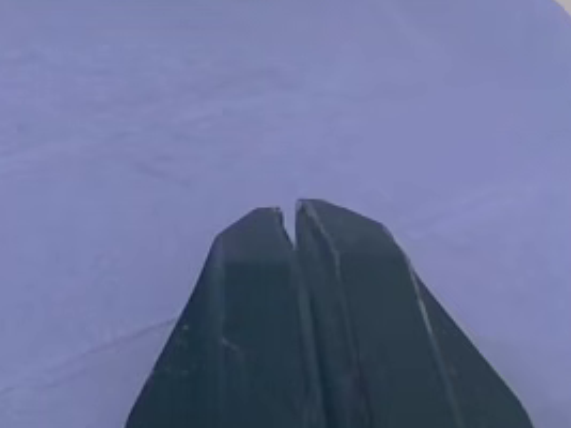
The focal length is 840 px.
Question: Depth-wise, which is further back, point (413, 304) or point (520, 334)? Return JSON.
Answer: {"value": "point (520, 334)"}

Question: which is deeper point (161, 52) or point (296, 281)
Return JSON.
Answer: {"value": "point (161, 52)"}

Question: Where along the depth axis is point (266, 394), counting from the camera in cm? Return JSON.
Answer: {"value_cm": 6.5}

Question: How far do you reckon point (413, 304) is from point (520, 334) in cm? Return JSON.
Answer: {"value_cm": 4.0}

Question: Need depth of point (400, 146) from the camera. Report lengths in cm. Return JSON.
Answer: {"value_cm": 12.6}

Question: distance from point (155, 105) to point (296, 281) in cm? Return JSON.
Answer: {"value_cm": 5.5}

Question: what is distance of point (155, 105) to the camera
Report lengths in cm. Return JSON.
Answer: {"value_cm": 12.2}

